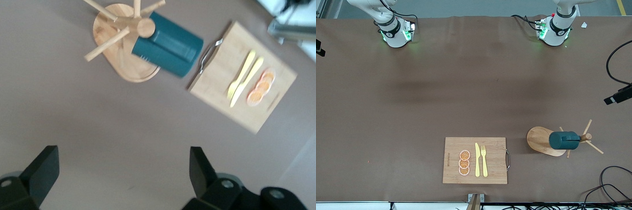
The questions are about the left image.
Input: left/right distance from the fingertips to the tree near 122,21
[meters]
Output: Just about 0.015 m left.
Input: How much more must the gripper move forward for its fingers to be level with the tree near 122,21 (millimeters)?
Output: About 217 mm.
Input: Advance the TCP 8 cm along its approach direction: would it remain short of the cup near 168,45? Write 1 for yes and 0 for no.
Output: 1
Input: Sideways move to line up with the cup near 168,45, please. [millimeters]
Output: That's 53 mm right.
